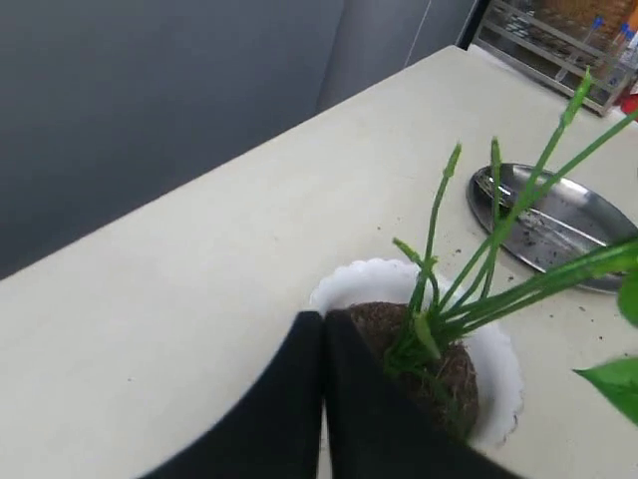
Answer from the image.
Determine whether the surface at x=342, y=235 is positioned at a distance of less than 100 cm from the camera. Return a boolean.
true

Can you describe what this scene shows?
A plant with long green stems sits in a white, scallop-edged container on a pale table, with dark material around its base. A shiny metal dish and a wire rack are farther back, and a plain grey surface runs along the table's far side. Dark, blurry shapes from the gripper rise from the bottom of the view.

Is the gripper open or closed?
It looks closed or nearly closed.

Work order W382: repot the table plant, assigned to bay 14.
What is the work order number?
The work order number is W382.

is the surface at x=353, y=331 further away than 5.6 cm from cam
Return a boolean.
true

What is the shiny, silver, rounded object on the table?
It looks like a metal tray or shallow dish.

